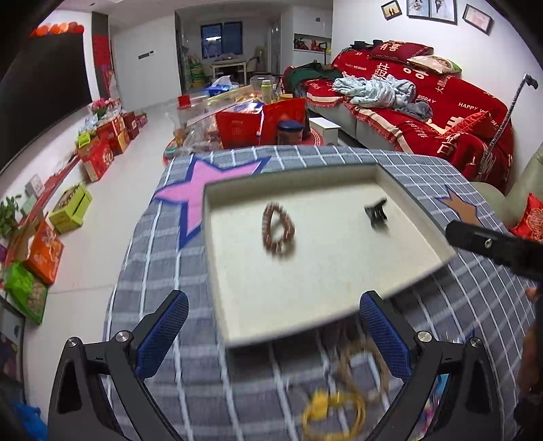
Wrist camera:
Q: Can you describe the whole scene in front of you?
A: I'm looking at a table with a checked grey cloth, on which a shallow pale tray holds a brown beaded loop and a small black item. Colourful boxes and bags line the floor on the left, and a sofa with a red patterned cover and some crumpled fabric is in the background. My dark gripper fingers reach in from the bottom and right edges.
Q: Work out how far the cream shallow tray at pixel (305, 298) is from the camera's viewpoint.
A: 0.197m.
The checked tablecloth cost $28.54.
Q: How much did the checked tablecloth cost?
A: The checked tablecloth cost $28.54.
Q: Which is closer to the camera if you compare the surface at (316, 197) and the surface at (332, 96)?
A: The surface at (316, 197).
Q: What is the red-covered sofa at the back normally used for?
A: A sofa is normally used for sitting or lounging on.
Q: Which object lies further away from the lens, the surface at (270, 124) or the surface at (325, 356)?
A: The surface at (270, 124).
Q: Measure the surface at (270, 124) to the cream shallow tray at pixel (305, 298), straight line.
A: 0.650m.
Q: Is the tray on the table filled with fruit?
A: No, it isn't.
